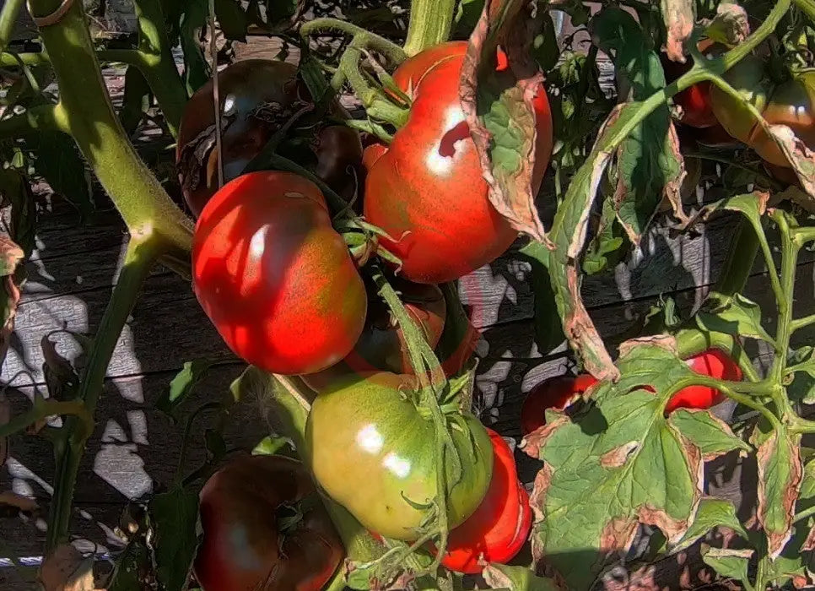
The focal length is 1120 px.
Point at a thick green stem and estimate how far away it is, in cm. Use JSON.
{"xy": [97, 373], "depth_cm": 44.5}
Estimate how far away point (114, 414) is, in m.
0.668
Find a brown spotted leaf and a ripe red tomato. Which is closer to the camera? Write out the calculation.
Brown spotted leaf: pixel (779, 486), depth ≈ 50.6 cm
Ripe red tomato: pixel (440, 176), depth ≈ 40.3 cm
Compare the depths: 40.3 < 50.6
Answer: ripe red tomato
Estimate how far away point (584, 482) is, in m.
0.495
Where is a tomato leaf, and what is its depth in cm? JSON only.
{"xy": [648, 137], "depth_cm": 44.5}
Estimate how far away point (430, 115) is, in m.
0.404
